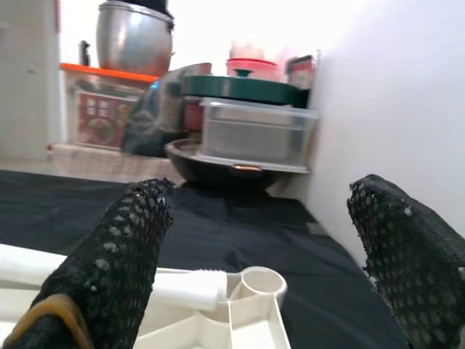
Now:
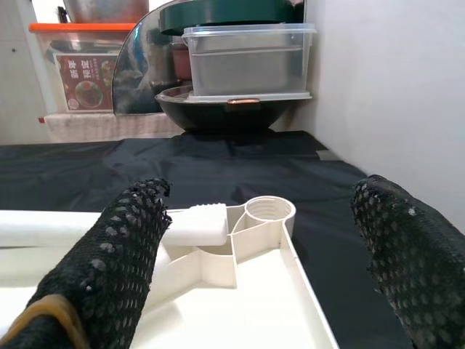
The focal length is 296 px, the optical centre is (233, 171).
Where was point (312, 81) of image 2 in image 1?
[309, 157]
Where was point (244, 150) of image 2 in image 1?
[241, 212]
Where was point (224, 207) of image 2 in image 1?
[224, 275]
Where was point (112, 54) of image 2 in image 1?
[130, 99]
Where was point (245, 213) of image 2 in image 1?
[242, 282]
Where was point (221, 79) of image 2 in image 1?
[229, 144]
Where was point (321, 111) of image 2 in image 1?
[314, 186]
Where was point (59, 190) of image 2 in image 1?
[68, 230]
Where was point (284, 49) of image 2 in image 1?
[288, 128]
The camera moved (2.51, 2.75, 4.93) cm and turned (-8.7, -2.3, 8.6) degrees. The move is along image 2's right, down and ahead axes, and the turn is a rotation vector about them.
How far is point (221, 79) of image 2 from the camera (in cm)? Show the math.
Same point in image 1: (229, 144)
Lens distortion: small
Corrected for the turn = (229, 144) rotated by (8.7, 2.3, -8.6) degrees = (233, 98)
Disparity in y = 98 - 79 = 19 px
Pixels from centre = 98 - 171 = -73 px
Depth = (focal length · move down - pixels from centre · move ahead) / disparity = (296 · 2.75 - (-73) · 4.93) / 19 = (814 - (-359.89)) / 19 = 1173.89 / 19 = 61.8 cm
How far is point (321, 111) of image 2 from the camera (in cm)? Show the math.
Same point in image 1: (314, 186)
Lens distortion: small
Corrected for the turn = (314, 186) rotated by (8.7, 2.3, -8.6) degrees = (325, 128)
Disparity in y = 128 - 111 = 17 px
Pixels from centre = 128 - 171 = -43 px
Depth = (focal length · move down - pixels from centre · move ahead) / disparity = (296 · 2.75 - (-43) · 4.93) / 17 = (814 - (-211.99)) / 17 = 1025.99 / 17 = 60.4 cm
